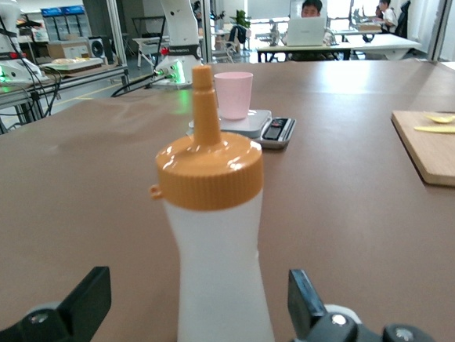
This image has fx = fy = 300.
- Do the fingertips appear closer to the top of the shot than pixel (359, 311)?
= yes
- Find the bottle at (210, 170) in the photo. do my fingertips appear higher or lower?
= lower
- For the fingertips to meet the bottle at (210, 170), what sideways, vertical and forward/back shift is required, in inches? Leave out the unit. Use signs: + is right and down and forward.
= (+0.2, -2.4, -1.0)
